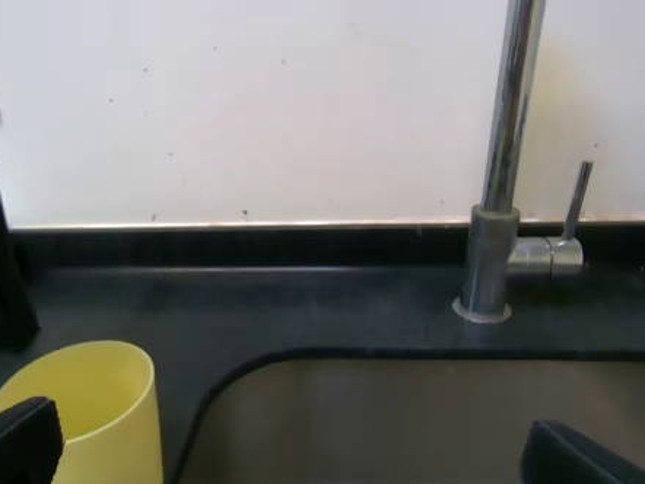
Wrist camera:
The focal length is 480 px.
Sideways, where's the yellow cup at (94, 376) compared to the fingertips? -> Estimate: 11.5cm left.
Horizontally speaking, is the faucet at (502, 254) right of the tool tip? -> yes
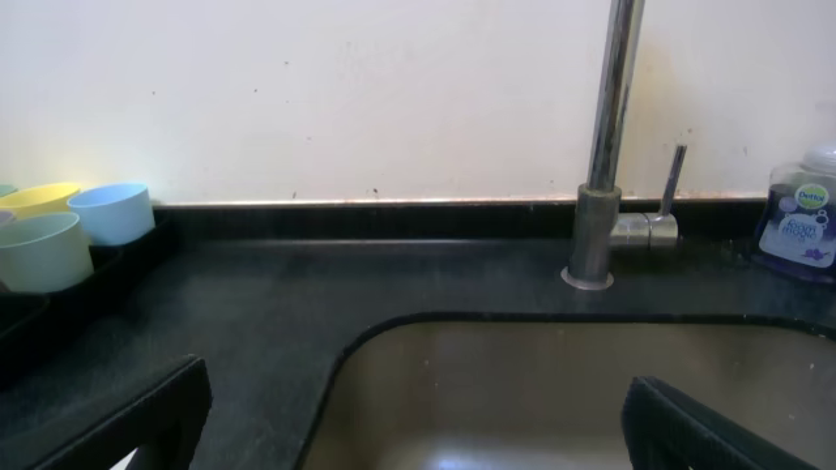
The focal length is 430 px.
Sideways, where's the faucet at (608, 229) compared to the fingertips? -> Estimate: 17.4cm right.
